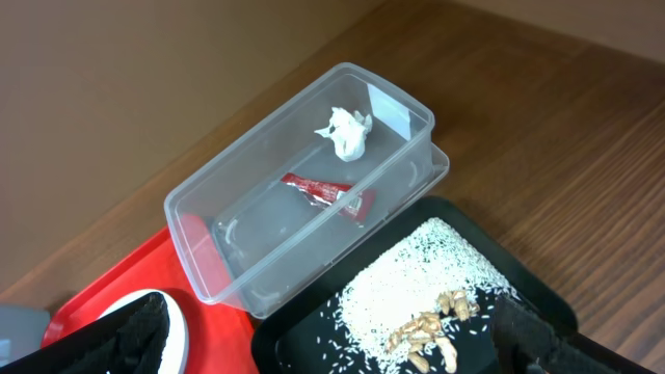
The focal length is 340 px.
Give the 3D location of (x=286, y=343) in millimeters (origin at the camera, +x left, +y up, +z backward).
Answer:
(49, -179, -383)

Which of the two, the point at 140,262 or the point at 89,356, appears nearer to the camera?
the point at 89,356

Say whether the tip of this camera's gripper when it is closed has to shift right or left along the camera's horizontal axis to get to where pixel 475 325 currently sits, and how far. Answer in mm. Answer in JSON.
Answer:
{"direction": "right", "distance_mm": 144}

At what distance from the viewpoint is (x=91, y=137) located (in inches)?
21.70

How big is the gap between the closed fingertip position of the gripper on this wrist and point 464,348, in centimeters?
29.0

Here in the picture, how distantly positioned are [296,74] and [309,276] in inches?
16.55

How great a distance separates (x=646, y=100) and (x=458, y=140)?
0.215 m

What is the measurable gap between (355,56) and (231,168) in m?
0.333

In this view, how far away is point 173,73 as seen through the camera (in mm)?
560

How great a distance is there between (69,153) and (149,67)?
0.194 metres

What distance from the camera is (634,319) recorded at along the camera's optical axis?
0.966 ft

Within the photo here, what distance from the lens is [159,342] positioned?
0.298 ft

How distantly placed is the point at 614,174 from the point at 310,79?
484mm

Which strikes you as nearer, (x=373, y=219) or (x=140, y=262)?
(x=373, y=219)

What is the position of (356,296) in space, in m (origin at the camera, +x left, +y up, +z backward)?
(-0.032, -0.126, -0.385)

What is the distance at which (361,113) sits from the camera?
0.509 metres

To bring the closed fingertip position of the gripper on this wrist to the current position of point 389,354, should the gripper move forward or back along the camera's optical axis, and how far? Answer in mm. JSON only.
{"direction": "forward", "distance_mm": 246}

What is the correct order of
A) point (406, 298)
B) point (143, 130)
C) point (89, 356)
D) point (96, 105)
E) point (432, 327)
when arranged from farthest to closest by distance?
point (143, 130) > point (96, 105) > point (406, 298) > point (432, 327) > point (89, 356)

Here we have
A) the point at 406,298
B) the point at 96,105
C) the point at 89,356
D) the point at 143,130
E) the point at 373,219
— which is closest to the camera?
the point at 89,356

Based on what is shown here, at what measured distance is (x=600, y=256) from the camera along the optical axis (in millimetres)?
329

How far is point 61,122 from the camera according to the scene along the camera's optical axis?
0.515m

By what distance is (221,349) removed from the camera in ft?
1.334

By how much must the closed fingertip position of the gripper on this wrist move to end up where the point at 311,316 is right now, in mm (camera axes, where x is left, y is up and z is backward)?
(21, -116, -295)

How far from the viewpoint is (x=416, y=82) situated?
21.38 inches

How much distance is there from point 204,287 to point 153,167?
1.263 ft

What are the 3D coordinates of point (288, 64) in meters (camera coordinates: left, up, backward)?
(0.081, 0.240, -0.668)

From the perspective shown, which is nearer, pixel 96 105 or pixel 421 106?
pixel 421 106
